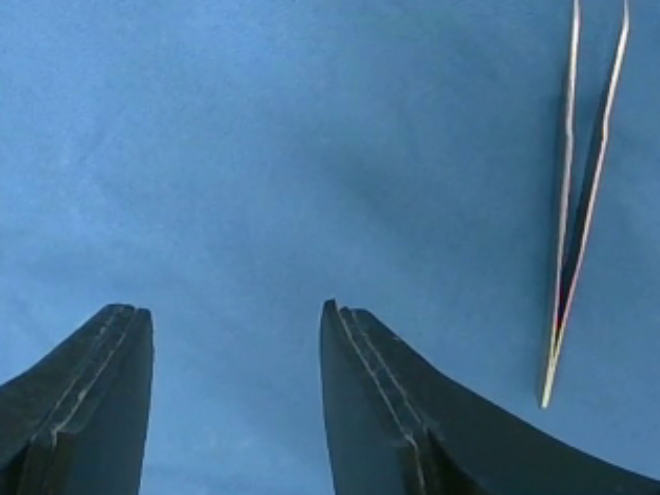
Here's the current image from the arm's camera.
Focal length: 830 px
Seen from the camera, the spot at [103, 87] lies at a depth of 8.1 inches.
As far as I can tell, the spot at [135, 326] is 5.1 inches from the camera.
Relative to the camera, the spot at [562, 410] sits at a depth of 9.7 inches.
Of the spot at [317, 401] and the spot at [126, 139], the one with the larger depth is the spot at [317, 401].
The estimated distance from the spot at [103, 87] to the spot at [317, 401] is 4.3 inches.
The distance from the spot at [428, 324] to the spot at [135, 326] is 4.8 inches.
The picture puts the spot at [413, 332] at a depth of 9.3 inches.
